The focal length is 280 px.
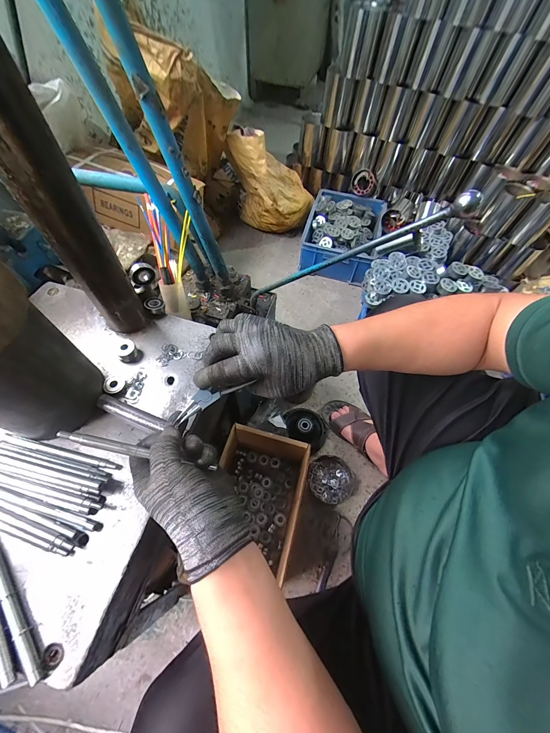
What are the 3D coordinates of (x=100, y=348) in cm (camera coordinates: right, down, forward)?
(-29.1, -2.9, 47.4)

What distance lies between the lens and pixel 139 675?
0.607 m

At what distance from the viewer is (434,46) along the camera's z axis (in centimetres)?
106.2

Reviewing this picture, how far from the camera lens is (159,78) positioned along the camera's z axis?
736 millimetres

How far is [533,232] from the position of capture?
3.170 ft

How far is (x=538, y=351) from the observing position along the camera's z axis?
29.2cm

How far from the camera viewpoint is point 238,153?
1.016 m

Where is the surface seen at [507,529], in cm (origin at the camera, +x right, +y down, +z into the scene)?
(21.0, 14.7, 25.7)

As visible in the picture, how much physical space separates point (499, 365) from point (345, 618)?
0.391 metres

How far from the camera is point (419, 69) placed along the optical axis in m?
1.119

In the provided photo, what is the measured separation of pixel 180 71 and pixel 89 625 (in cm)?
111.5

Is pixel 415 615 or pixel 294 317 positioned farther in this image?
pixel 294 317

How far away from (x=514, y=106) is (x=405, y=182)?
618 millimetres

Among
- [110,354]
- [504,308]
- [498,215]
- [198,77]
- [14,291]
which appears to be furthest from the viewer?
[498,215]

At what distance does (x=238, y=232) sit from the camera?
134.7 centimetres

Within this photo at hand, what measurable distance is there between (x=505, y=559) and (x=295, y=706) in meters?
0.204

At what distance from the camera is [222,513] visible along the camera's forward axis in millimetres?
272

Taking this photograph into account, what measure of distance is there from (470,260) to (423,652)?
4.144 feet

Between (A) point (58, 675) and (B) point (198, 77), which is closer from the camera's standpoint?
(A) point (58, 675)

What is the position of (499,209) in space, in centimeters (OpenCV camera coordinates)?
(78.4, -54.8, 99.5)

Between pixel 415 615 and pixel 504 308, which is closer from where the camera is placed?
pixel 415 615

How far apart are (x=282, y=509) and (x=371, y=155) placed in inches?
62.28

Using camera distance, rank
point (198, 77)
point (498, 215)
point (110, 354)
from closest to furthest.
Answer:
point (110, 354) → point (198, 77) → point (498, 215)
